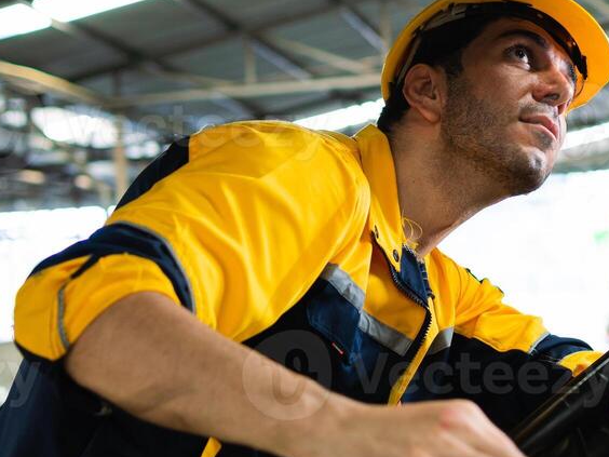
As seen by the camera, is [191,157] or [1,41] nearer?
[191,157]

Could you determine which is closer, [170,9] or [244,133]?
[244,133]

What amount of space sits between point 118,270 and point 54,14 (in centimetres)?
1278

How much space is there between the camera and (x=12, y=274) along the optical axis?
24.3m

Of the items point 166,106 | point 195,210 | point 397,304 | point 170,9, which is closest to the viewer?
point 195,210

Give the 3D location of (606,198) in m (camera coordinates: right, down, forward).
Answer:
(6.02, -0.60, 23.79)

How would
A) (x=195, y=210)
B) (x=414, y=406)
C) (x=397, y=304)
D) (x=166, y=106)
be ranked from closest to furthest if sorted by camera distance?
(x=414, y=406)
(x=195, y=210)
(x=397, y=304)
(x=166, y=106)

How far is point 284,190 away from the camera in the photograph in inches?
68.9

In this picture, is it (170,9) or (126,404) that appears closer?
(126,404)

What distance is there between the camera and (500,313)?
267 cm

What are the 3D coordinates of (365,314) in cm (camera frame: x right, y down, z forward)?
(11, 15, 213)

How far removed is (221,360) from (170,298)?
11 centimetres

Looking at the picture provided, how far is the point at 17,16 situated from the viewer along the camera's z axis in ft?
44.8

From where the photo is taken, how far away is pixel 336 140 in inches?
81.4

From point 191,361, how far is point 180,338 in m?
0.03

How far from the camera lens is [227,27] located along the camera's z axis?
15.4 metres

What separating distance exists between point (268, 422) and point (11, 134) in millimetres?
18689

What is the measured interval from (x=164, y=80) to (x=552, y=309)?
8.17m

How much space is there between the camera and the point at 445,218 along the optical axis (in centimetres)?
233

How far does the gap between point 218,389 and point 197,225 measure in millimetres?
309

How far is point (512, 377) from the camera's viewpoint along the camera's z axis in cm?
252

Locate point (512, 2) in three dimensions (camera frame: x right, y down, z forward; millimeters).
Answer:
(405, -439, 2310)

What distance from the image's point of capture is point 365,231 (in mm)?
2073
